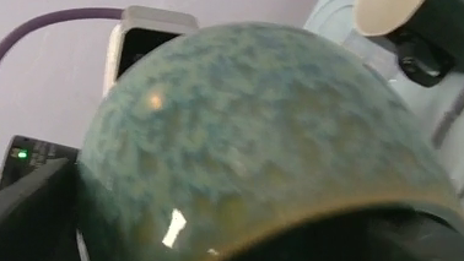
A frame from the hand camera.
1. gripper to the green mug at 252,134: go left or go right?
Right.
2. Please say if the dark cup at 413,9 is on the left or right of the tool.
Right.
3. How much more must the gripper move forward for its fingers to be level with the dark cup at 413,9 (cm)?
23.4 cm.
